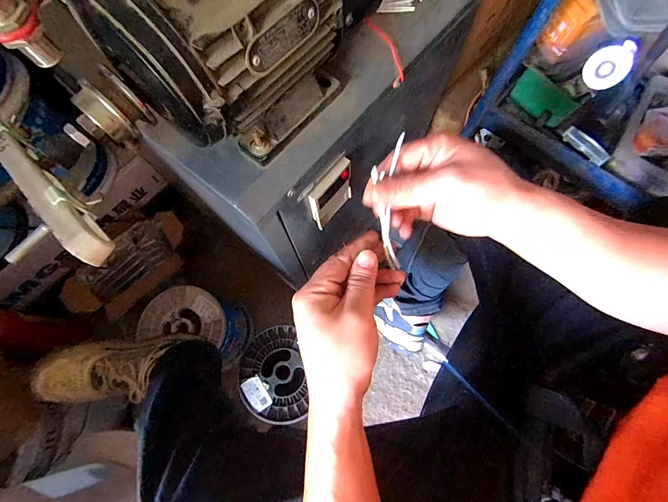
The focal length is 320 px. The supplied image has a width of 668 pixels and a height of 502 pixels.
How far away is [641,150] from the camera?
0.51 m

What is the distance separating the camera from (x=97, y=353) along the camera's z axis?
0.55 metres

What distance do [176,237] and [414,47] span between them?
2.431 ft

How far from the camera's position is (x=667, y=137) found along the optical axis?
0.49 meters

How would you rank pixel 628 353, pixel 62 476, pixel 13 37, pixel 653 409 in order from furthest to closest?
pixel 62 476, pixel 628 353, pixel 653 409, pixel 13 37

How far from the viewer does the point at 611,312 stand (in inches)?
11.96

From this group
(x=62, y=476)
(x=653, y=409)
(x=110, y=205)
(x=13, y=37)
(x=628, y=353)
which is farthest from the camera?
(x=110, y=205)

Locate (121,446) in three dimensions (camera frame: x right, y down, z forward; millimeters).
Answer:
(-436, 401, 649)

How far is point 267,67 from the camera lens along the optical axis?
0.24 m

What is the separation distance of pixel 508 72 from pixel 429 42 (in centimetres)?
22.4

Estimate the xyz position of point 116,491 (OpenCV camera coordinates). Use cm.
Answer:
(-36.7, 40.6, 53.5)

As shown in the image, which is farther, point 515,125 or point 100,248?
point 515,125

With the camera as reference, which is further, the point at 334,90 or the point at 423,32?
the point at 423,32

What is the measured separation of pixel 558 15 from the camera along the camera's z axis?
515 mm

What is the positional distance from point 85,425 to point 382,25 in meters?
0.88

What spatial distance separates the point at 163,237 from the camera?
84.3cm

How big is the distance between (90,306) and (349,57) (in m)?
0.81

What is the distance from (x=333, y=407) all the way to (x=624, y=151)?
63.0 centimetres

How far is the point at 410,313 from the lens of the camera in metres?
0.74

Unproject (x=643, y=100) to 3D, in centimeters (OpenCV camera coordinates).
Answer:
(53.1, -25.9, 54.3)

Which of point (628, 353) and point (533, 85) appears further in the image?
point (533, 85)

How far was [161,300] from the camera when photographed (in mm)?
733

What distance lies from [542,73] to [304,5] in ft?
1.68
